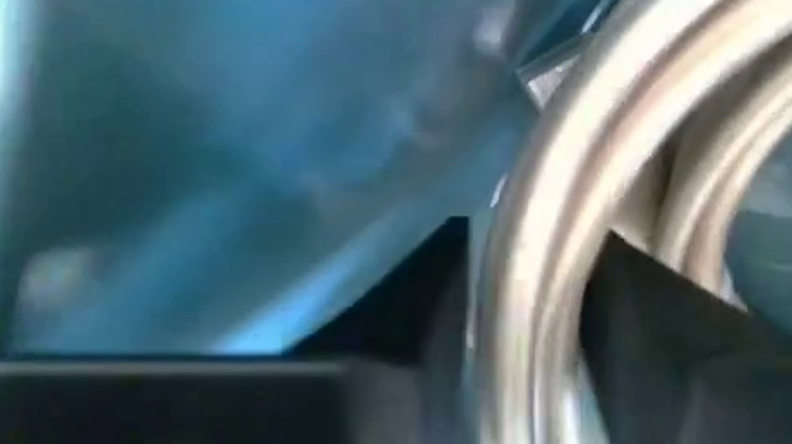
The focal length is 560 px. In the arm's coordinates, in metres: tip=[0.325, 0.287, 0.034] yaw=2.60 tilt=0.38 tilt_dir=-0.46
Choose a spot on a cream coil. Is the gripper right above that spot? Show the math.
Cream coil: pixel (612, 184)
Where the gripper would land: (525, 241)
Offset right in the image ≈ 0.016 m
Offset up in the image ≈ 0.020 m
Image right, in the arm's axes = (cos(yaw), sin(yaw)) = (cos(2.60), sin(2.60)) = (-0.857, 0.516)
Image up, in the arm's axes = (-sin(yaw), cos(yaw)) = (-0.516, -0.857)
Move = offset right × image right + offset up × image up = 0.016 × (-0.857, 0.516) + 0.020 × (-0.516, -0.857) = (-0.024, -0.009) m
Target = tip + move = (0.325, 0.287) + (-0.024, -0.009) = (0.301, 0.278) m
Distance to move = √((-0.024)² + (-0.009)²) = 0.026 m
Lined up (within 0.02 m)? 0.026 ≥ 0.02, so no
